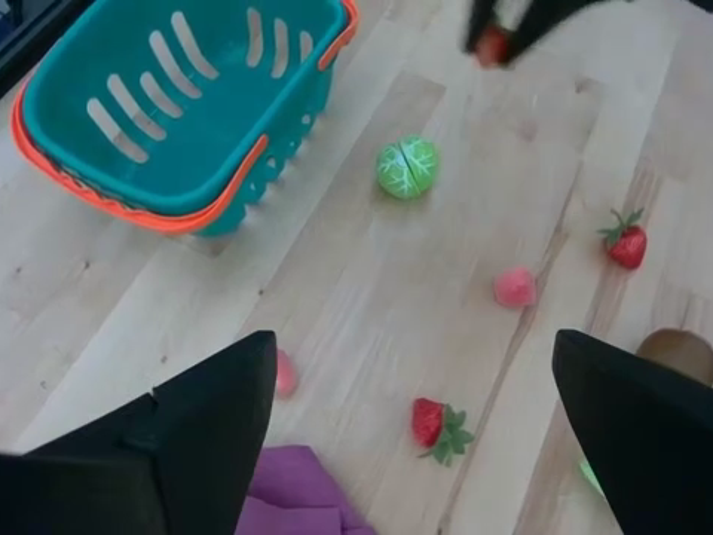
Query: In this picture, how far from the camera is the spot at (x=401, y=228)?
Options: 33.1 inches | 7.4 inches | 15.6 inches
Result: 15.6 inches
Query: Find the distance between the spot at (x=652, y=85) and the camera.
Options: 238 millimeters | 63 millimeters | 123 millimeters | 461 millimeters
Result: 461 millimeters
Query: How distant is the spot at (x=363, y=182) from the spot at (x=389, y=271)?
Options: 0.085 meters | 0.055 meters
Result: 0.085 meters
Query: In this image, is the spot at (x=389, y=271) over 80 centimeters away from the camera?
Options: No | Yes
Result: No
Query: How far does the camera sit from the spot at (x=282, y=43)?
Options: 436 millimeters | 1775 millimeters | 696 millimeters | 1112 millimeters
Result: 436 millimeters
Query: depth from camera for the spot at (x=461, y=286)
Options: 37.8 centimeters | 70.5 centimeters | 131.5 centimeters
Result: 37.8 centimeters
